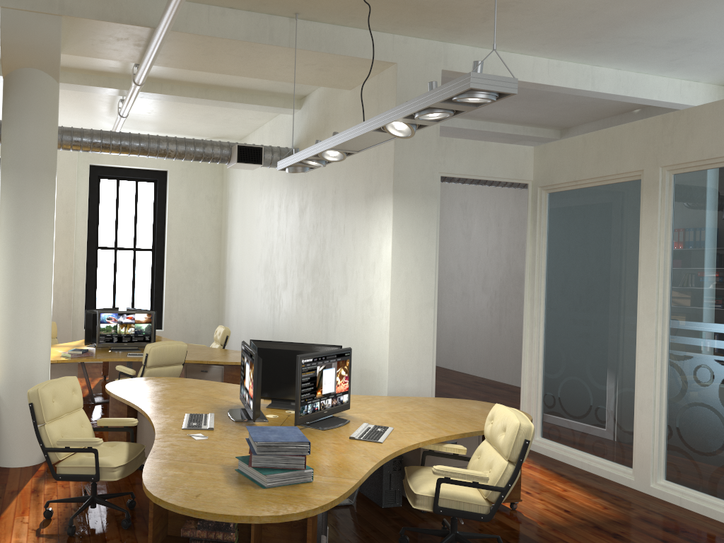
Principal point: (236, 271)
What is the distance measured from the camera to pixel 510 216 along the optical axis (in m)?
11.6

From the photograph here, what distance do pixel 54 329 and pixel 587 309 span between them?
743cm

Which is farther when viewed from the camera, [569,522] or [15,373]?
[15,373]

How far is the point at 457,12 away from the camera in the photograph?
6.02 m

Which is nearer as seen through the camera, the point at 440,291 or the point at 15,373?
the point at 15,373

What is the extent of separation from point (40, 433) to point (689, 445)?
17.6 feet

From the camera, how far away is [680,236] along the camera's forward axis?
18.1ft

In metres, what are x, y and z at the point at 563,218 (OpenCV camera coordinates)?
(3.53, -0.57, 6.78)

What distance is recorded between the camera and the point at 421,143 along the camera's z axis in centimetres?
670

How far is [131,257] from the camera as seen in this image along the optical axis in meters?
20.7

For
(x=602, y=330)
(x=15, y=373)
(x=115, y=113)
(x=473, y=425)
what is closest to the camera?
(x=473, y=425)

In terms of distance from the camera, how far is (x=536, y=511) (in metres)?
5.12

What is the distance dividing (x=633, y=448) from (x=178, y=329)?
865 centimetres

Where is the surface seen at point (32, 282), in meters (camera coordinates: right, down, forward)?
(-1.91, 0.10, 5.86)

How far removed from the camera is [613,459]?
6083 millimetres

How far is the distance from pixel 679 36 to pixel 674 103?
1.62 metres

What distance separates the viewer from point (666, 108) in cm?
870

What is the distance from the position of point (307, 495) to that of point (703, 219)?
446 cm

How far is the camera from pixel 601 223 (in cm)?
630

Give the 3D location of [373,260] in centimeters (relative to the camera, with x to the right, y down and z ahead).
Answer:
(152, -12, 696)

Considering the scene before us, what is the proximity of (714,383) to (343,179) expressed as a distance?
421 centimetres

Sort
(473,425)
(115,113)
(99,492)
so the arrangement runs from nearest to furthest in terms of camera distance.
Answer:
(473,425), (99,492), (115,113)

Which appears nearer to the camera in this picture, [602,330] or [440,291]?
[602,330]
